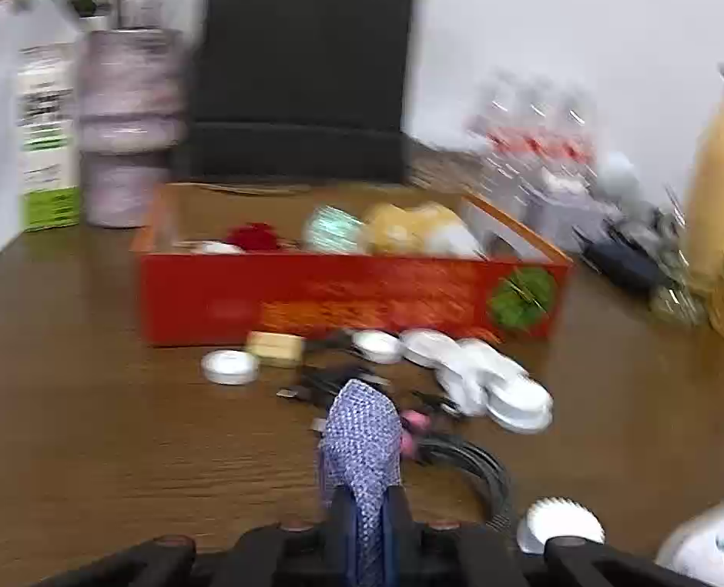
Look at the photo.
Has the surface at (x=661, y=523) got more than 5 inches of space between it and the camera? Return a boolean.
True

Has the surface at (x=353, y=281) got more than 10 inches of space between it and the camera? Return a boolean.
True

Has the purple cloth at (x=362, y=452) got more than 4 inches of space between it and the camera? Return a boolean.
True

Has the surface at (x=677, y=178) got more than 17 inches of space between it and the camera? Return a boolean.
True

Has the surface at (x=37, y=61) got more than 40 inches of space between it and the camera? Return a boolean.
False

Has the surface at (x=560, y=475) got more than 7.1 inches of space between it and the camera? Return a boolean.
True

